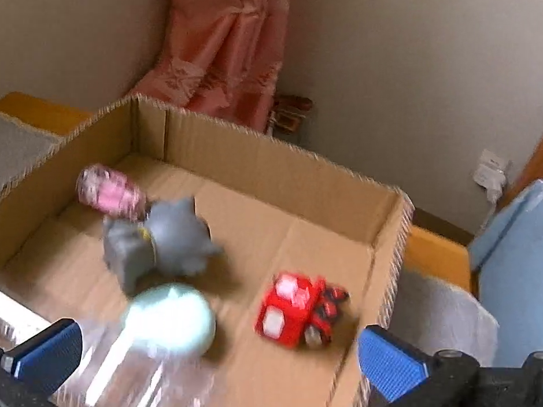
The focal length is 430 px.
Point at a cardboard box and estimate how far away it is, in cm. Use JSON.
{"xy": [280, 208], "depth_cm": 37.4}
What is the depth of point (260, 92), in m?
0.923
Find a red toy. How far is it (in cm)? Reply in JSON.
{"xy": [299, 305], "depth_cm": 25.8}
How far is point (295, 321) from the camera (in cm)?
25.5
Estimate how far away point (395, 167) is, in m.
1.162
